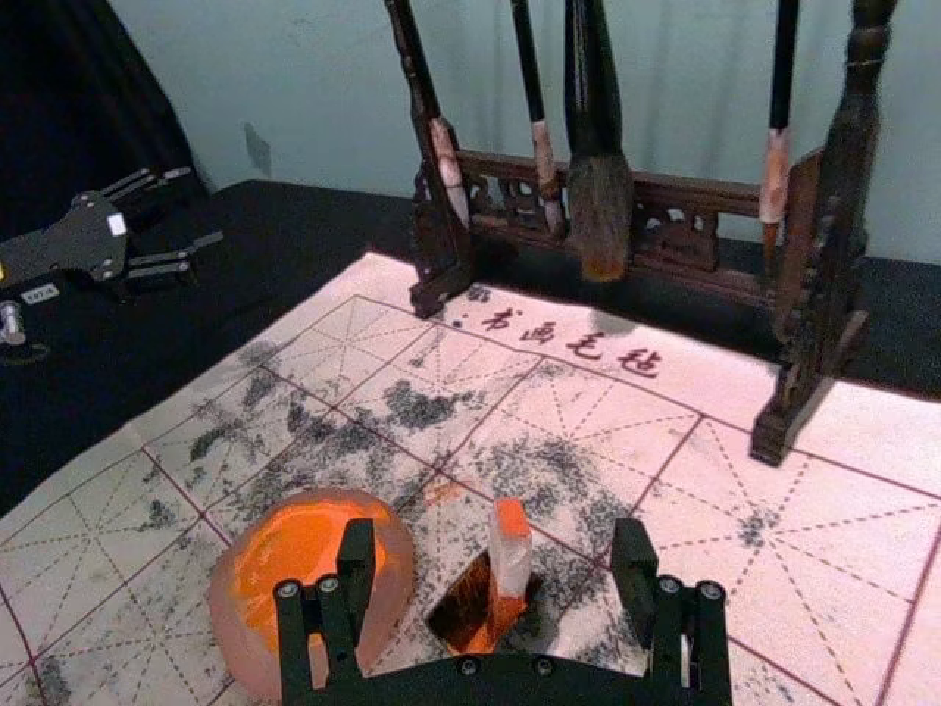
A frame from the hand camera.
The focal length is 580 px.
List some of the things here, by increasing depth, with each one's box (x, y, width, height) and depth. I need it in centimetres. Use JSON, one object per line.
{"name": "white orange eraser block", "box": [488, 499, 44, 100], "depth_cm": 18.0}
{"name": "white calligraphy felt mat", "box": [0, 254, 941, 452], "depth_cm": 22.1}
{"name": "calligraphy brush", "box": [759, 0, 41, 281], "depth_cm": 22.5}
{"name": "calligraphy brush", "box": [565, 0, 69, 282], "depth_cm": 27.0}
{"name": "orange paint dish", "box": [209, 488, 206, 212], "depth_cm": 27.6}
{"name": "calligraphy brush", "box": [510, 0, 55, 238], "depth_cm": 31.4}
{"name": "calligraphy brush", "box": [387, 0, 83, 228], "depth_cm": 35.9}
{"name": "wooden brush rack", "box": [385, 0, 510, 465], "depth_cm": 38.3}

